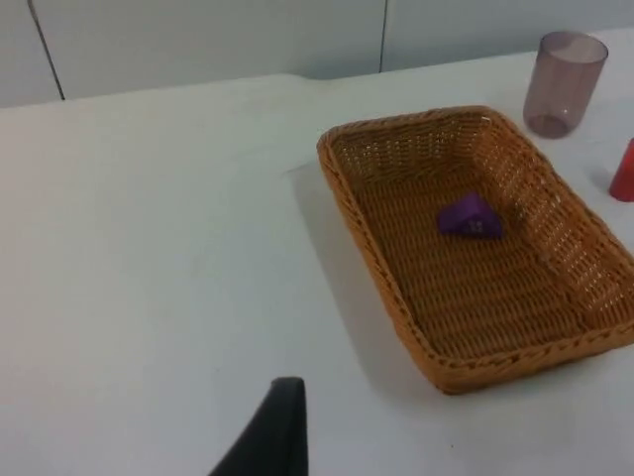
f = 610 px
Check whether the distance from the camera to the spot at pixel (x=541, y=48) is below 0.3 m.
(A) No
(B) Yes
(A) No
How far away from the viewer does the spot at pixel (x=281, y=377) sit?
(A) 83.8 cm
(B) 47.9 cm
(B) 47.9 cm
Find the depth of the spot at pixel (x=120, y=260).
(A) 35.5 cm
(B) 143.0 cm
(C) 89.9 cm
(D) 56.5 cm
(D) 56.5 cm
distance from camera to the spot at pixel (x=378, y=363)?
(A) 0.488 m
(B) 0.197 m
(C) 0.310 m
(A) 0.488 m
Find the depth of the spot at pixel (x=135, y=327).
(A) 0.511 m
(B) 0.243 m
(A) 0.511 m
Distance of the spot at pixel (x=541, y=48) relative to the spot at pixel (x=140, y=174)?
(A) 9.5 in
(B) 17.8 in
(B) 17.8 in
